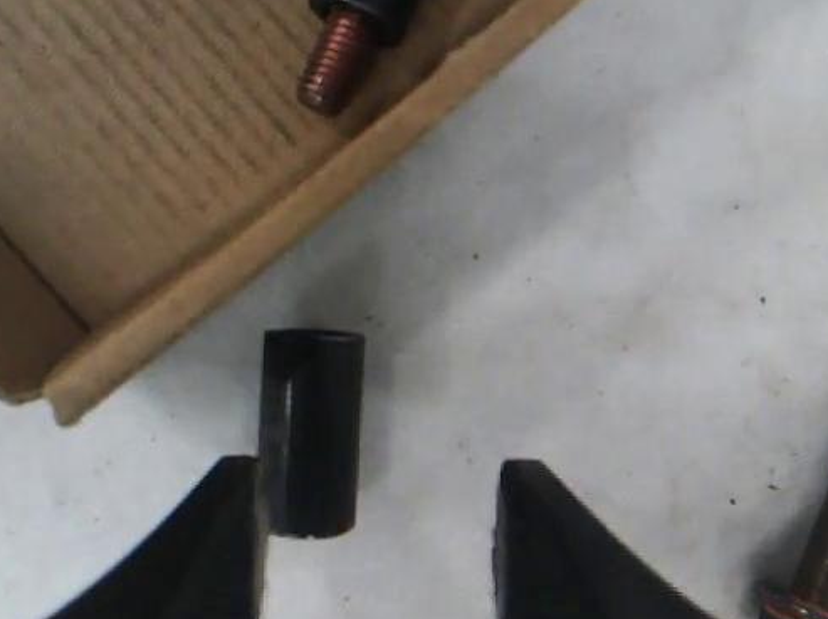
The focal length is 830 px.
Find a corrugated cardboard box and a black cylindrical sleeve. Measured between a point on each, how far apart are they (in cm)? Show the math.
Corrugated cardboard box: pixel (81, 118), depth ≈ 15.2 cm
Black cylindrical sleeve: pixel (309, 435), depth ≈ 14.0 cm
Offset across the image ≈ 7.0 cm
Depth offset = 15.2 - 14.0 = 1.2 cm
Distance = sqrt(offset across the image^2 + depth offset^2) = sqrt(7.0^2 + 1.2^2) = 7.1 cm
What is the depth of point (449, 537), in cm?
15.6
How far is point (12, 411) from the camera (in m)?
0.15
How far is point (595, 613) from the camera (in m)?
0.08
